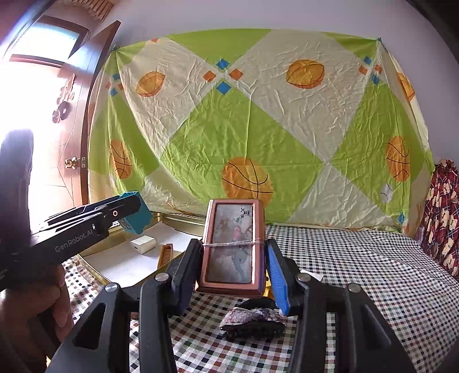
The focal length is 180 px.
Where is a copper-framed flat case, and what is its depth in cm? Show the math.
Position in the image: (233, 247)
Edge pixels: (203, 243), (264, 249)
Size in pixels = sqrt((264 - 203)**2 + (249 - 243)**2) = 61 px
True size ~ 3.9 cm
Depth = focal length * true size / size in pixels = 180 * 3.9 / 61 = 11.5 cm
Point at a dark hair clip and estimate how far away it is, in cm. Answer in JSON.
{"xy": [254, 318], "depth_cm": 15.7}
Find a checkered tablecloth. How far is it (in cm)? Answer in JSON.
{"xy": [359, 267], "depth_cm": 27.9}
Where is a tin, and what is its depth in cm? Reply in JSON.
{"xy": [172, 221], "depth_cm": 46.2}
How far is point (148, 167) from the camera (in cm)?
60.0
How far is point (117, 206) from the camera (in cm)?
14.0
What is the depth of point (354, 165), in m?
0.44
